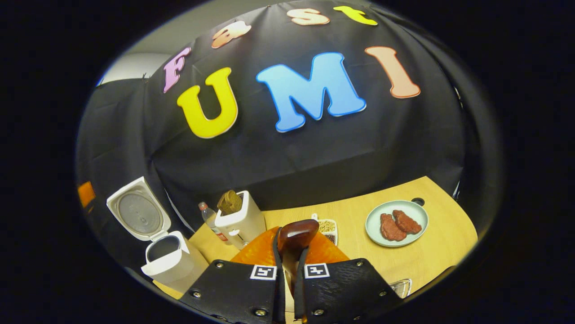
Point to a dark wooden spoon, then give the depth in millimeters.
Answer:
(297, 234), 85 millimeters

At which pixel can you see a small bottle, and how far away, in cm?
(207, 216), 39.9 cm

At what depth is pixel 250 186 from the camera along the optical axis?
0.58m

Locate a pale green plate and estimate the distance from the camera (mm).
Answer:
[374,229], 317 mm

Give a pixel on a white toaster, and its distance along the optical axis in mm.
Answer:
[240,221], 371 mm

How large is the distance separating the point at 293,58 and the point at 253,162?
1.607 ft

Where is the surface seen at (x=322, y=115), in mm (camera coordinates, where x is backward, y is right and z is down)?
(-451, 116, -189)

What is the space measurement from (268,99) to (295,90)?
0.10 m

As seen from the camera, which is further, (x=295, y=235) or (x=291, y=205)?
(x=291, y=205)

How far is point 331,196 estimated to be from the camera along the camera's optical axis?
0.54m

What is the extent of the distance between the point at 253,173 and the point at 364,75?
0.61m

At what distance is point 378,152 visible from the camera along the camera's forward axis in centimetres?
44.5

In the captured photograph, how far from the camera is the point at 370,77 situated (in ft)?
1.20

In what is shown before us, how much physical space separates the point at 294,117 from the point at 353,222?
443mm

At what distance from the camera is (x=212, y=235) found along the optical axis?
53.3 centimetres

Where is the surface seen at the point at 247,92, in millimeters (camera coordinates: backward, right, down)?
(-465, -153, -307)

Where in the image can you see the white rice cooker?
(167,263)

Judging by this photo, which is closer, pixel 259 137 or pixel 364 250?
pixel 364 250

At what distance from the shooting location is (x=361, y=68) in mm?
361

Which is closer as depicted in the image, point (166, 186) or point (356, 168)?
point (356, 168)

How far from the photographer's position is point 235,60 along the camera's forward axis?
419 mm

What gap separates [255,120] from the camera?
49.6cm
